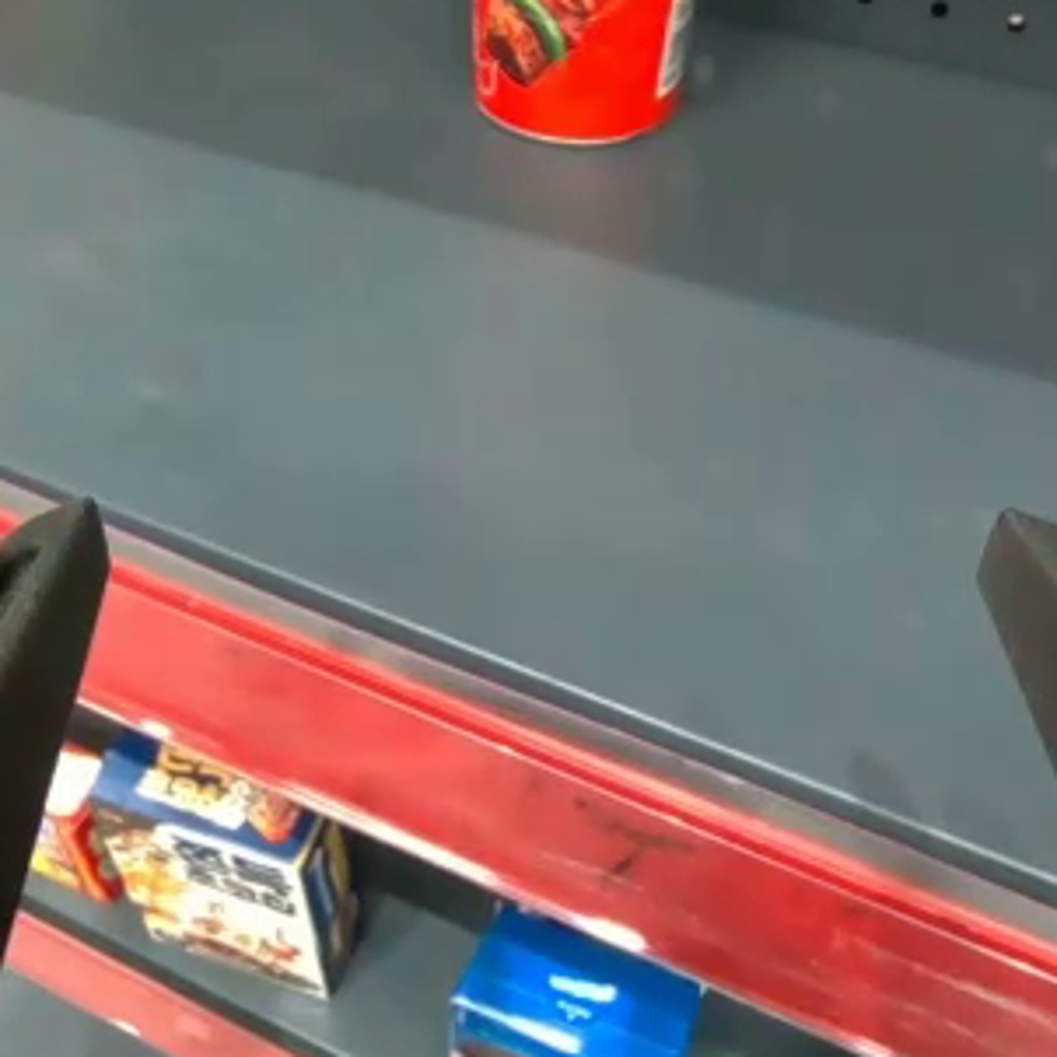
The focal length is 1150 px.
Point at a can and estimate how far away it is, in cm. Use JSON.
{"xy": [582, 5], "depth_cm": 34.1}
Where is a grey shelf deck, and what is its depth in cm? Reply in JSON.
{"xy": [610, 407], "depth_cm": 30.8}
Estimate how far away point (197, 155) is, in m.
0.37
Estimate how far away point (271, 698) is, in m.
0.28
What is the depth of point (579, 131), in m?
0.37
